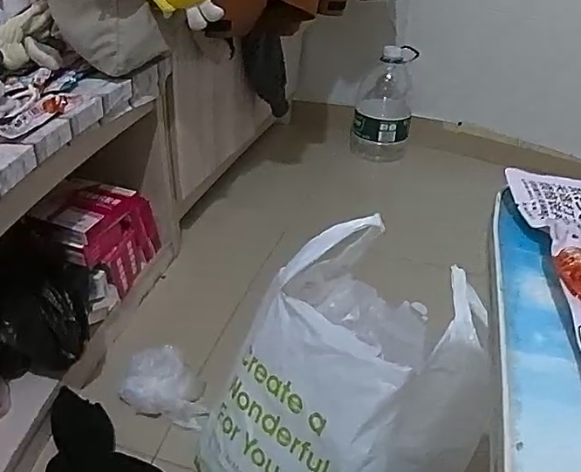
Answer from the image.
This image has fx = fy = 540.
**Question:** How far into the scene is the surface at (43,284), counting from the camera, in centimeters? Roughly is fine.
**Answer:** It's 80cm away.

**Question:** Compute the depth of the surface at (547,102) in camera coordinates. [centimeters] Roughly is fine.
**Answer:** Looks like 138cm.

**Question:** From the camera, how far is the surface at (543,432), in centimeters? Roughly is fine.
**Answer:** The camera is 14cm from the surface at (543,432).

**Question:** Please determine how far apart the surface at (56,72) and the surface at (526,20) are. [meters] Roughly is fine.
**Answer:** That's roughly 1.14m.

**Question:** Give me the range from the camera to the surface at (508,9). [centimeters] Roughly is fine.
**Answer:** Somewhere near 128cm.

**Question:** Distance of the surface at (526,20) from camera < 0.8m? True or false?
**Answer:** false

